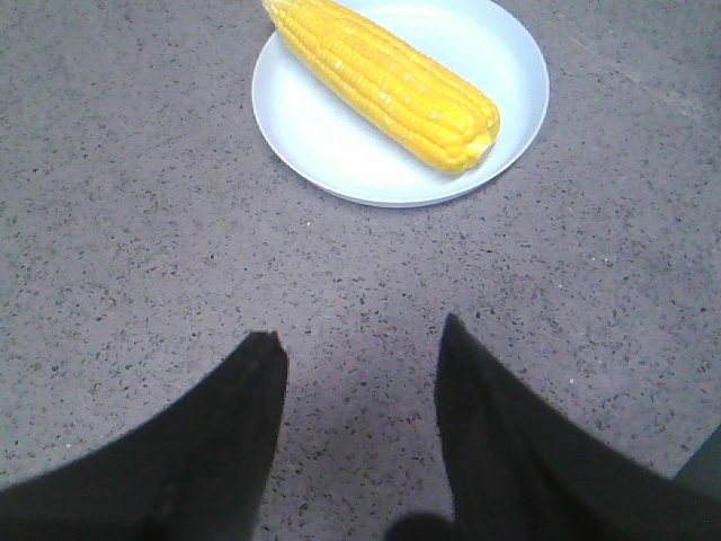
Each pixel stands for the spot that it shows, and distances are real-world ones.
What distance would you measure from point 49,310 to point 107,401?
0.217 ft

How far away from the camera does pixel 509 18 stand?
1.205ft

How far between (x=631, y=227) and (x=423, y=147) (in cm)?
12.5

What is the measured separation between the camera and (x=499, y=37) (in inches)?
14.61

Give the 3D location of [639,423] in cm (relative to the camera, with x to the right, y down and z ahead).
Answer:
(13.0, 8.3, 26.2)

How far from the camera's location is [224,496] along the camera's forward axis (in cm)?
8.4

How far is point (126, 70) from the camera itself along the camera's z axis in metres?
0.389

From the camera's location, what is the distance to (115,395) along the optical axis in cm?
28.0

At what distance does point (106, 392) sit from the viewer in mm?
281

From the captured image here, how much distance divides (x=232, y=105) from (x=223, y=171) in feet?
0.178

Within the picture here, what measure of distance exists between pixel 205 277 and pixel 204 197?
0.177ft

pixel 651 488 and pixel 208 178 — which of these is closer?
pixel 651 488

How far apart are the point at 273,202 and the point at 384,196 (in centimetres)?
6.8

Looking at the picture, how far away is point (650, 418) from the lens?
262 mm

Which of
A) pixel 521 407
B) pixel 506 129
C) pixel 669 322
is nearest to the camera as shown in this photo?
pixel 521 407

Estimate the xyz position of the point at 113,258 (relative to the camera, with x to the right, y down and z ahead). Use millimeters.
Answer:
(-142, 8, 317)

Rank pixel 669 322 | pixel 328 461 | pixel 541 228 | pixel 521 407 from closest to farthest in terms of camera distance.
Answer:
pixel 521 407 < pixel 328 461 < pixel 669 322 < pixel 541 228

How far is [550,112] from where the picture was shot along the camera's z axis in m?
0.353

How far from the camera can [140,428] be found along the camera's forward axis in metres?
0.080

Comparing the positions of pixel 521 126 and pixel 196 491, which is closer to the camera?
pixel 196 491

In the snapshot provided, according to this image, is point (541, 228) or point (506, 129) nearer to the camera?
point (541, 228)

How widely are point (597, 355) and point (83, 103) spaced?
355 mm

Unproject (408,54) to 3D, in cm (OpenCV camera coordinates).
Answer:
(2.7, -10.9, 31.6)
